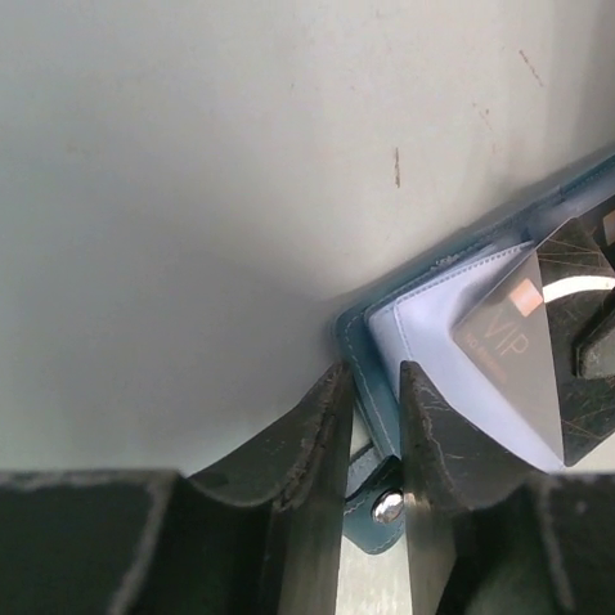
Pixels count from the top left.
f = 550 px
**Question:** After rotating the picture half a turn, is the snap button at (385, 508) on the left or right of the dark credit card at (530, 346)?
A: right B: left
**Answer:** A

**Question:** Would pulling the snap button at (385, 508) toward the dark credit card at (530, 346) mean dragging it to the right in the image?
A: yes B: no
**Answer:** A

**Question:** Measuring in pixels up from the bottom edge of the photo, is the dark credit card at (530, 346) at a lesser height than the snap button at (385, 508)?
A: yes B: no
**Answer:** B

